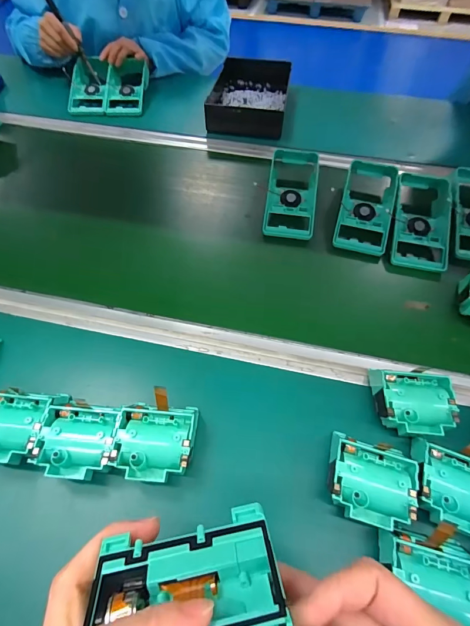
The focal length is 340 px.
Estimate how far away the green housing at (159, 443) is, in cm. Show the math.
Edges: (113, 442), (194, 442)
Physical span: about 8.2 cm
Apparent span = 194 - 113 = 81 px
Depth = focal length * physical span / apparent span = 340 * 8.2 / 81 = 34.4 cm
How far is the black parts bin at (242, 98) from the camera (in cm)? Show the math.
Edges: (205, 101), (286, 101)
Physical span: about 18.2 cm
Apparent span = 286 - 205 = 81 px
Depth = focal length * physical span / apparent span = 340 * 18.2 / 81 = 76.4 cm
